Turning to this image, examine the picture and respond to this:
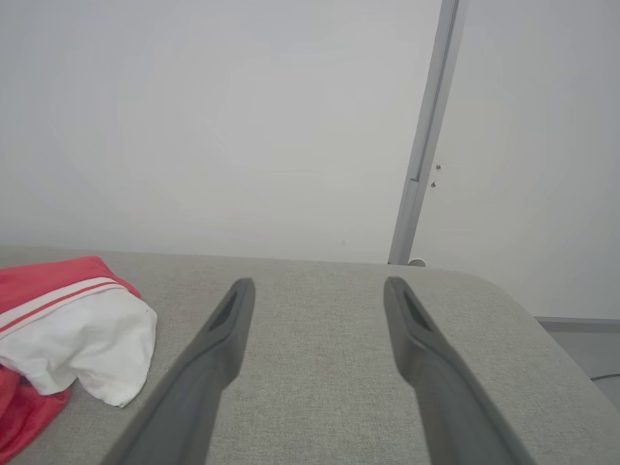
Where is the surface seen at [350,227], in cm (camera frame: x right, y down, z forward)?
(8.2, -0.9, 65.6)

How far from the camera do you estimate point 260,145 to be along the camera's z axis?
58.0cm

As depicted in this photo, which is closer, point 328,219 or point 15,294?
point 15,294

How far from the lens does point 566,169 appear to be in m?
0.680

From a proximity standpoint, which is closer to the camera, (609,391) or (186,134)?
(186,134)

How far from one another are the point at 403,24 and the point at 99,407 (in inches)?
24.27

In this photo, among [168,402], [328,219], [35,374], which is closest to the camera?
[168,402]

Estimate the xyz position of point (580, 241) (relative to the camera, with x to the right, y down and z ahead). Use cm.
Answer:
(64.9, 2.1, 75.3)

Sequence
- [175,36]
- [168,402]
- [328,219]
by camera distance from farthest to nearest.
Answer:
[328,219] → [175,36] → [168,402]

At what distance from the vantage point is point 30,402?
0.737 ft

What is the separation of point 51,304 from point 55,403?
7.5 cm

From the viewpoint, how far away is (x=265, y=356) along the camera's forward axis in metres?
0.309

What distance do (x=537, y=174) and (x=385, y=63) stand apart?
428 millimetres

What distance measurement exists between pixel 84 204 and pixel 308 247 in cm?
44.3

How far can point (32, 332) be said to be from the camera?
0.235 metres

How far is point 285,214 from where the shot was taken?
2.099 feet

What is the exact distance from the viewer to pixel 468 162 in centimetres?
67.4

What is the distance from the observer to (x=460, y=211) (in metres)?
0.723

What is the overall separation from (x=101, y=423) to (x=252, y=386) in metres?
0.116

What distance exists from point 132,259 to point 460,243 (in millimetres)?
680

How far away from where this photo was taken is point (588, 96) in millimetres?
615

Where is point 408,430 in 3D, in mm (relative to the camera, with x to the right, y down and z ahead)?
(79, 158, 254)
